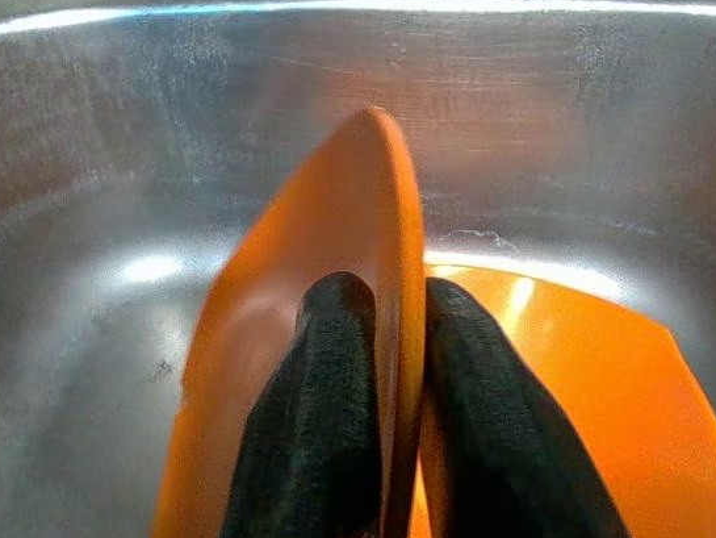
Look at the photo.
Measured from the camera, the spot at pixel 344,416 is six centimetres away.
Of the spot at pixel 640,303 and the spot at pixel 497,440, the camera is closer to the spot at pixel 497,440.
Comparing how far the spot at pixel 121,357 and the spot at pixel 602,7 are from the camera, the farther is the spot at pixel 121,357.
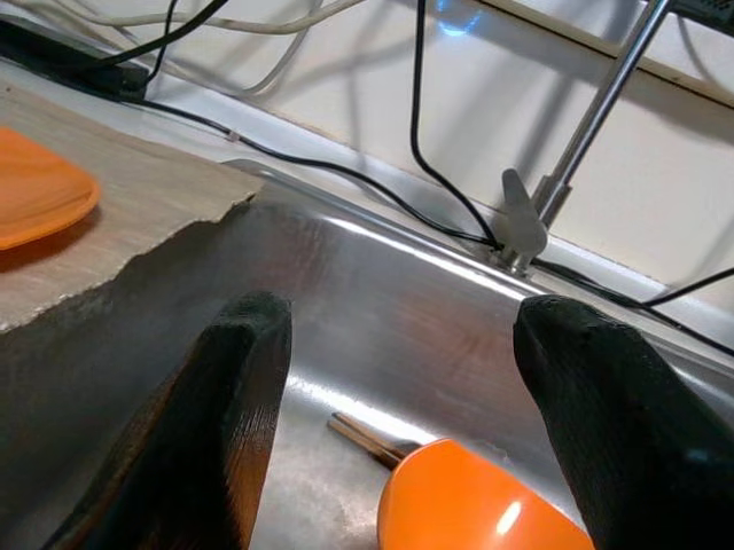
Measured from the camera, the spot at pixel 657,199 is forty-five centimetres away.
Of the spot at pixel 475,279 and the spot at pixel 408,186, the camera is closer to the spot at pixel 475,279.
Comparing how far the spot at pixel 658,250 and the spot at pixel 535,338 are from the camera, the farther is the spot at pixel 658,250.
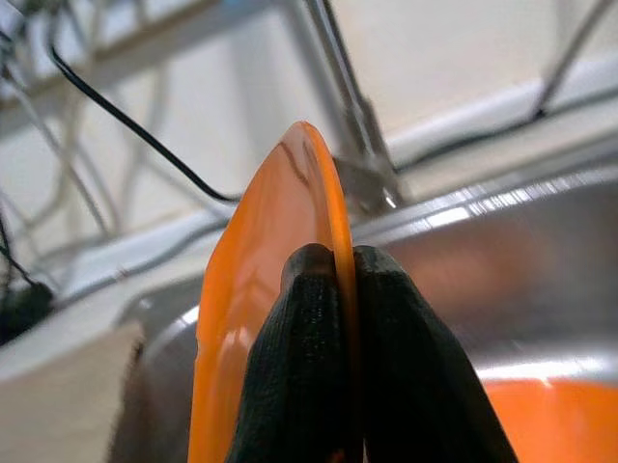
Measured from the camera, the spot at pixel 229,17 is thirty-three centimetres away.
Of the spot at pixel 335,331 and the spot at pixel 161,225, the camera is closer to the spot at pixel 335,331.
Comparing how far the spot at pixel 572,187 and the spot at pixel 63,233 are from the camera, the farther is the spot at pixel 63,233.
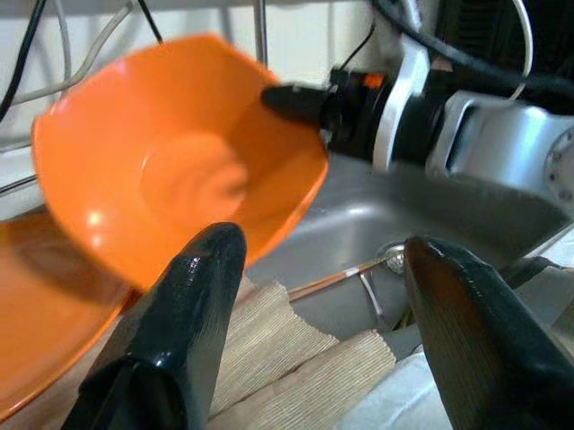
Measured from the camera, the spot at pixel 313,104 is twenty-five centimetres away.
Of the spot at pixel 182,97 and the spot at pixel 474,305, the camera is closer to the spot at pixel 474,305.
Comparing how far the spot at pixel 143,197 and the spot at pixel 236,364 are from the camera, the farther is the spot at pixel 143,197.
